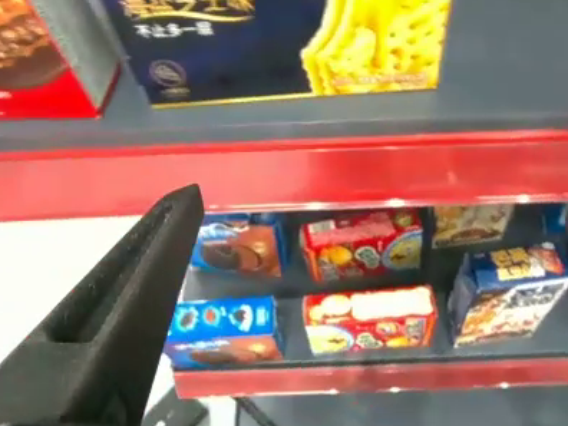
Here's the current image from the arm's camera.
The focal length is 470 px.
**Question:** At what distance from the camera does the point at (68, 76) appear? (Unit: mm) Answer in a sentence.
**Answer:** The photo places the point at (68, 76) at a depth of 245 mm.

**Question:** At what distance from the camera does the point at (365, 144) appear? (Unit: mm) Answer in a sentence.
**Answer:** The photo places the point at (365, 144) at a depth of 236 mm.

**Question:** At what distance from the camera does the point at (534, 46) appear? (Unit: mm) Answer in a sentence.
**Answer:** The photo places the point at (534, 46) at a depth of 265 mm.

**Question:** At what distance from the camera does the point at (330, 258) appear? (Unit: mm) Answer in a sentence.
**Answer:** The photo places the point at (330, 258) at a depth of 579 mm.

**Question:** At what distance from the camera does the point at (316, 311) appear? (Unit: mm) Answer in a sentence.
**Answer:** The photo places the point at (316, 311) at a depth of 538 mm.

**Question:** At what distance from the camera does the point at (316, 327) appear? (Unit: mm) Answer in a sentence.
**Answer:** The photo places the point at (316, 327) at a depth of 542 mm.

**Question:** Estimate how far the point at (68, 76) lies from the point at (230, 102) in the physical scene. (Unit: mm) Answer in a sentence.
**Answer:** In the real scene, the point at (230, 102) and the point at (68, 76) are separated by 77 mm, point to point.

**Question:** Quick check: how far is the point at (330, 258) from the point at (316, 327)? (Unit: mm) Answer in a sentence.
**Answer:** The segment joining the point at (330, 258) and the point at (316, 327) has a length of 87 mm.

